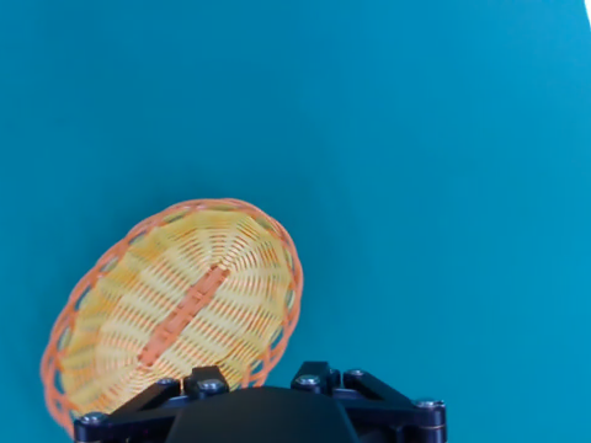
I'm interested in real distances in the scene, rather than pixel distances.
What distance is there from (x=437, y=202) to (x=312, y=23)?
0.163m

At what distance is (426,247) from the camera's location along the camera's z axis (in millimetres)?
434

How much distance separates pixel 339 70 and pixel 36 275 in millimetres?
275

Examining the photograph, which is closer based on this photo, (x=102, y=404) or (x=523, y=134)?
(x=102, y=404)

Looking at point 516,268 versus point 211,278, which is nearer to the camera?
point 211,278

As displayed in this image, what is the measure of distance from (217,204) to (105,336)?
12.8 cm

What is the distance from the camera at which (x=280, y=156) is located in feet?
1.377

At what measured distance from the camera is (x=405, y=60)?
0.421 m

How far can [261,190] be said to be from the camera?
42.1cm

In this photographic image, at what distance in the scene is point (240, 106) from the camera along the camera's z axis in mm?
415

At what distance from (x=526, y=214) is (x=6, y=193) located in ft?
1.291

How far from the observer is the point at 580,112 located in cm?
43.3

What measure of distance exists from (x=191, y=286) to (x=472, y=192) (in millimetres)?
224

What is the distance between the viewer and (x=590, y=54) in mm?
430

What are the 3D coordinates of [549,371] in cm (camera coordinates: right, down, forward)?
(19.9, 11.8, 44.9)

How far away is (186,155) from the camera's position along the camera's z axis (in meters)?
0.415

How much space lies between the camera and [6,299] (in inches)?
16.29

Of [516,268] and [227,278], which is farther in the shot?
[516,268]

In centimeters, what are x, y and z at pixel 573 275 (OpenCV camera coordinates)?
(21.4, 4.2, 44.3)

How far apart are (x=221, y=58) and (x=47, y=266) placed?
0.204m

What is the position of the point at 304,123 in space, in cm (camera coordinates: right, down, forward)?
(0.7, -7.3, 41.9)
